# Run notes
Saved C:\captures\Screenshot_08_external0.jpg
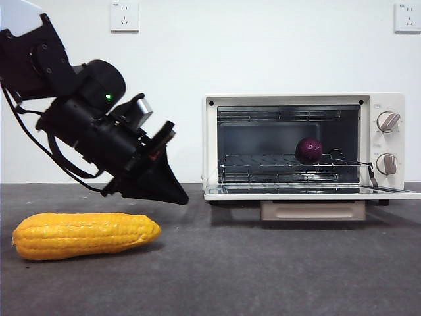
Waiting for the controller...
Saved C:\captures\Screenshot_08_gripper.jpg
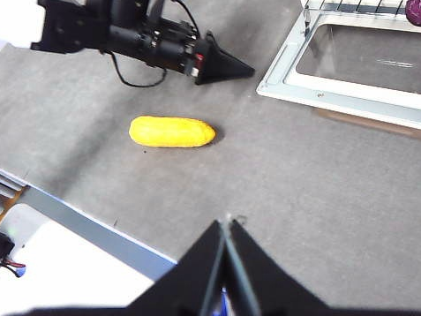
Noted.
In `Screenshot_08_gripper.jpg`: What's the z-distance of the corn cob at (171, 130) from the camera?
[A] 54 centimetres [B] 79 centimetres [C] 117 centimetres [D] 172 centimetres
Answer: [A] 54 centimetres
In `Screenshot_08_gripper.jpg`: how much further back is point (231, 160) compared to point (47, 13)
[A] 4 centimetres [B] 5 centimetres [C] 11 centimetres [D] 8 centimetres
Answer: [C] 11 centimetres
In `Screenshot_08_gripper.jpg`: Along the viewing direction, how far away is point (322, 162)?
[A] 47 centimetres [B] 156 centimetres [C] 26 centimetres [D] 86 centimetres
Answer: [A] 47 centimetres
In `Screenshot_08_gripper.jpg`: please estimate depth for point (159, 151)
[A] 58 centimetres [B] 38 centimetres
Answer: [A] 58 centimetres
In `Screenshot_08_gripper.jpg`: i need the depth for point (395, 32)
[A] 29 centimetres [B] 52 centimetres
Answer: [B] 52 centimetres
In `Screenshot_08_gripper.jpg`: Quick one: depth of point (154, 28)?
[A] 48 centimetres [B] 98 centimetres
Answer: [A] 48 centimetres
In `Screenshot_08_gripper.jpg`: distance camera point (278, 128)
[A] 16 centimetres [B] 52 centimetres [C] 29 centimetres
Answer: [B] 52 centimetres
